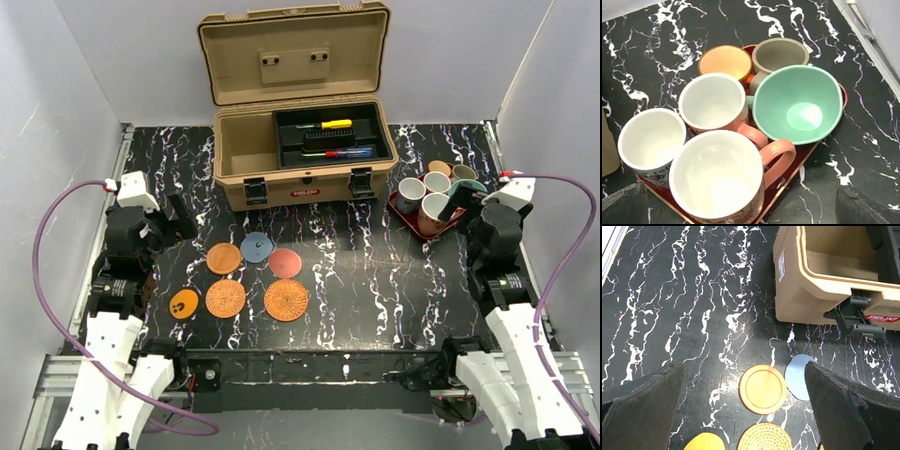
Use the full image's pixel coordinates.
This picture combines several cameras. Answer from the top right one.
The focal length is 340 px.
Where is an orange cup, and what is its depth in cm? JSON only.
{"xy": [725, 63], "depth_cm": 40.5}
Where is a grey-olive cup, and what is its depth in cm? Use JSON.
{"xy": [779, 55], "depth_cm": 42.2}
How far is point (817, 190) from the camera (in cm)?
38.1
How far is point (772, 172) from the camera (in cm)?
32.9
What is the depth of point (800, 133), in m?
0.396
